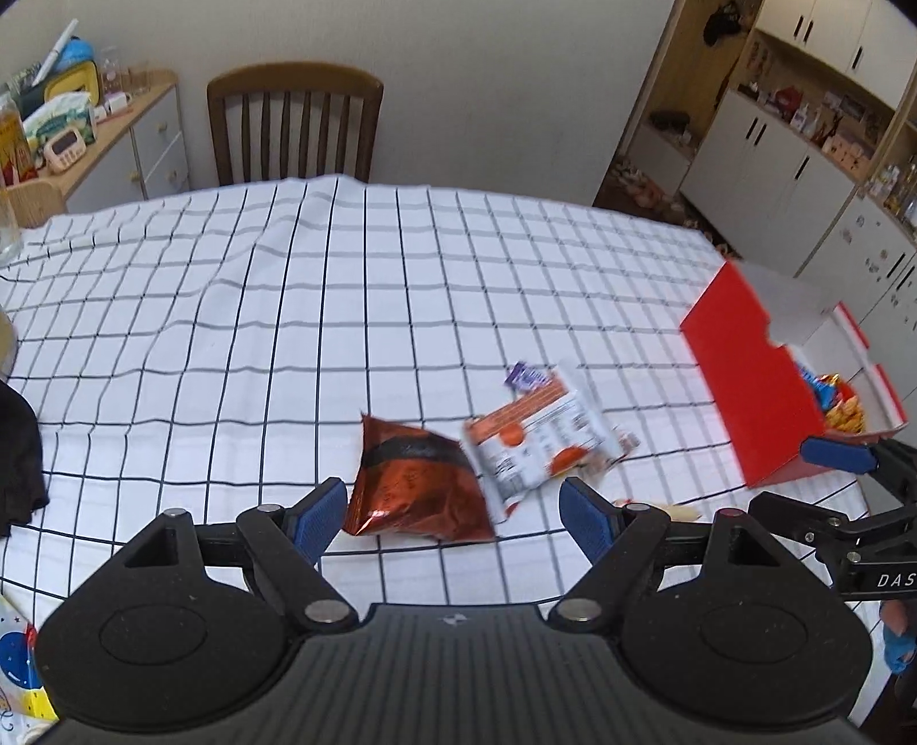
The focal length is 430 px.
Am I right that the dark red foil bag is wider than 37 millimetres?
Yes.
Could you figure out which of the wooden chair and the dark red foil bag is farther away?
That's the wooden chair.
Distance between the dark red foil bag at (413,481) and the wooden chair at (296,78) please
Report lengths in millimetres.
That's roughly 964 millimetres.
